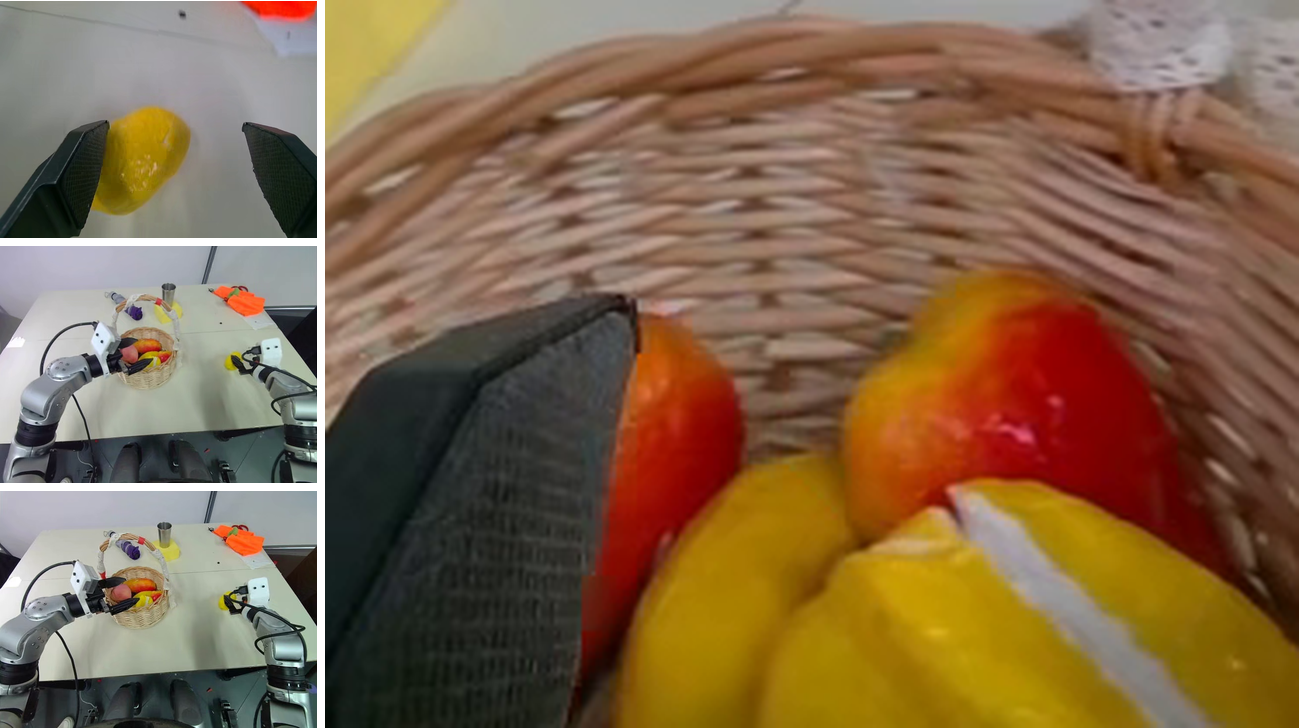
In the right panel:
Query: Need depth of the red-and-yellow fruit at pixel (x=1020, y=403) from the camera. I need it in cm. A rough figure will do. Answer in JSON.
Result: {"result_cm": 21}
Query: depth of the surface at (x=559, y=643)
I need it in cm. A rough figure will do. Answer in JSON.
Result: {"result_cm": 9}
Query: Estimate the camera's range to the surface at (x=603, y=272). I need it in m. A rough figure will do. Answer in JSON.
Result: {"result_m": 0.25}
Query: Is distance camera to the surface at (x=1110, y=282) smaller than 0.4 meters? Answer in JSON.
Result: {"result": true}
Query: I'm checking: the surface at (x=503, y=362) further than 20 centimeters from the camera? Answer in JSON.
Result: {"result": false}
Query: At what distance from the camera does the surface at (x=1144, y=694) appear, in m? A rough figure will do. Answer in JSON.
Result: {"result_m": 0.18}
